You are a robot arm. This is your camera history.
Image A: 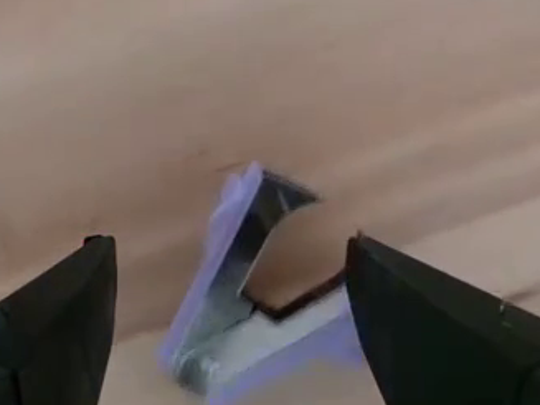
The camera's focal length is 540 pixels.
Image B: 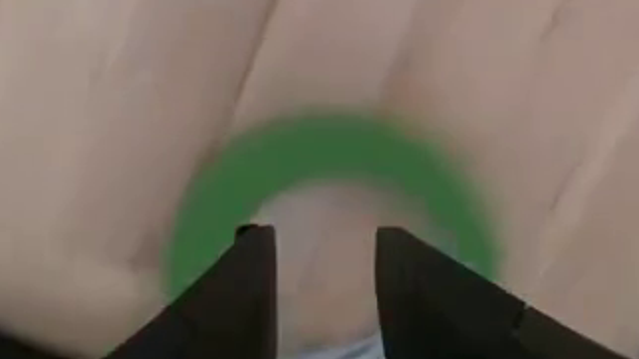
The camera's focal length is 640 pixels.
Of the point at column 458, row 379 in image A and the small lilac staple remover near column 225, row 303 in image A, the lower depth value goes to the point at column 458, row 379 in image A.
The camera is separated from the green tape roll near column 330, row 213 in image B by 0.267 meters.
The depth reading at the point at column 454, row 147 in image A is 0.147 meters.
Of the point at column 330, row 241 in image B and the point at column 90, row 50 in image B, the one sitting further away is the point at column 330, row 241 in image B.
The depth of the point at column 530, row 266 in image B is 0.290 meters.
